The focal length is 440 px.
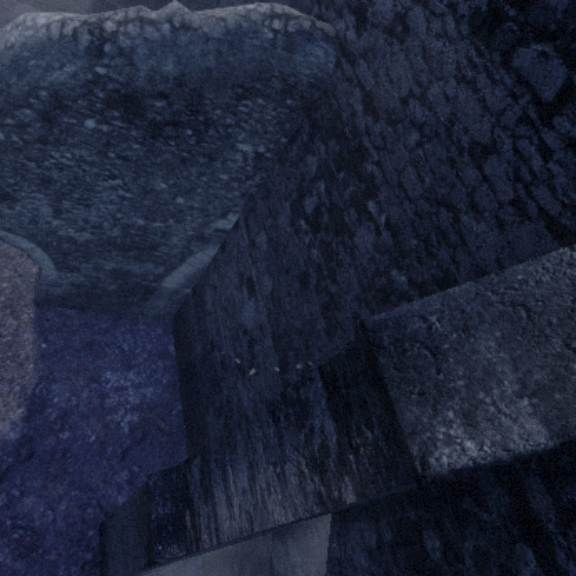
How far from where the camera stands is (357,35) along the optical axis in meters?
3.71

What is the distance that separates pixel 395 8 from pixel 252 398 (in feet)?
12.4

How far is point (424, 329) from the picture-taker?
179 centimetres

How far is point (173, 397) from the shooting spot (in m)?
6.35

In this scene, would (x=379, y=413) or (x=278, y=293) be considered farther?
(x=278, y=293)

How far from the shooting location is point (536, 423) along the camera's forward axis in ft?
5.05

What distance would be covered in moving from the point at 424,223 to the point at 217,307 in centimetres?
328

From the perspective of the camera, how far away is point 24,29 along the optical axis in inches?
144

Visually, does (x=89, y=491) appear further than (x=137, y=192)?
Yes

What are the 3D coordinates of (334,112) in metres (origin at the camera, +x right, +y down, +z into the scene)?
(0.42, -1.56, 3.89)

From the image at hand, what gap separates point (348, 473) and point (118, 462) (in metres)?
4.46

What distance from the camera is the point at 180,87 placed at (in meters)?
3.84

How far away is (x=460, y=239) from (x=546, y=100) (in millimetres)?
873

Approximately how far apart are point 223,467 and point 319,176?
8.36 ft

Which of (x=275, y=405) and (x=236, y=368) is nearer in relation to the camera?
(x=275, y=405)

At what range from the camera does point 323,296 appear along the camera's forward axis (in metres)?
3.82

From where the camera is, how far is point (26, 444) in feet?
17.0

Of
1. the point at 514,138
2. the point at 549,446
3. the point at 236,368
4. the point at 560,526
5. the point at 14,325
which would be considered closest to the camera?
the point at 549,446

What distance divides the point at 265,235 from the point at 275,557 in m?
3.11

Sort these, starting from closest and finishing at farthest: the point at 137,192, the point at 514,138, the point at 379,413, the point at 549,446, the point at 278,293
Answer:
1. the point at 549,446
2. the point at 379,413
3. the point at 514,138
4. the point at 278,293
5. the point at 137,192

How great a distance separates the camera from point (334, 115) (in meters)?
3.89

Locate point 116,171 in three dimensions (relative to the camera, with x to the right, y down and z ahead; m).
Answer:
(-1.71, -1.16, 4.47)

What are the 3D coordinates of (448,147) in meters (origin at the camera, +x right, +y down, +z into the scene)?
(1.05, -0.92, 2.84)
